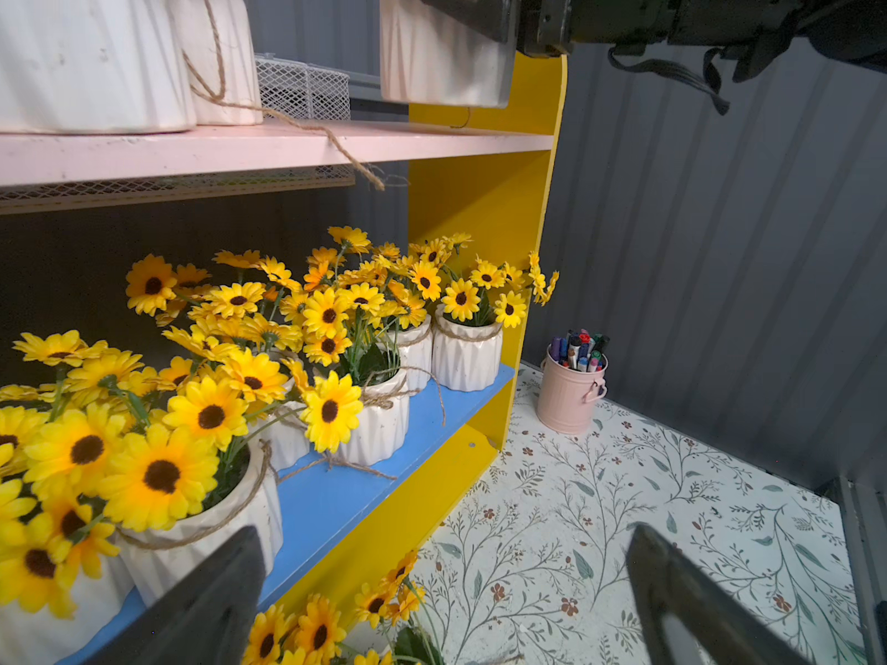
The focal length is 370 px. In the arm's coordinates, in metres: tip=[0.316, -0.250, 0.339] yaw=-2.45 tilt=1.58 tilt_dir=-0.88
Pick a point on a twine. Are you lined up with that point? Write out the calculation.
Twine: at (216, 98)
Spot straight below the gripper: below the picture
Error right in the picture ≈ -0.113 m
Error up in the picture ≈ 0.140 m
Picture right, in the arm's axes = (cos(yaw), sin(yaw)) = (cos(-2.45), sin(-2.45)) = (-0.770, -0.638)
Picture up, in the arm's axes = (-sin(yaw), cos(yaw)) = (0.638, -0.770)
Move = error right * picture right + error up * picture up = -0.113 * (-0.770, -0.638) + 0.140 * (0.638, -0.770) = (0.176, -0.036) m
New position = tip + move = (0.316, -0.250) + (0.176, -0.036) = (0.492, -0.286) m
Length of the move = sqrt(0.176^2 + (-0.036)^2) = 0.180 m
Lined up (within 0.02 m)? 0.180 >= 0.02, so no
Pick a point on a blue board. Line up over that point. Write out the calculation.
Blue board: at (319, 516)
Spot straight below the gripper: below the picture
Error right in the picture ≈ -0.093 m
Error up in the picture ≈ 0.147 m
Picture right, in the arm's axes = (cos(yaw), sin(yaw)) = (cos(-2.45), sin(-2.45)) = (-0.770, -0.638)
Picture up, in the arm's axes = (-sin(yaw), cos(yaw)) = (0.638, -0.770)
Move = error right * picture right + error up * picture up = -0.093 * (-0.770, -0.638) + 0.147 * (0.638, -0.770) = (0.165, -0.054) m
New position = tip + move = (0.316, -0.250) + (0.165, -0.054) = (0.481, -0.304) m
Length of the move = sqrt(0.165^2 + (-0.054)^2) = 0.174 m
Already lined up (within 0.02 m)? 0.174 >= 0.02, so no
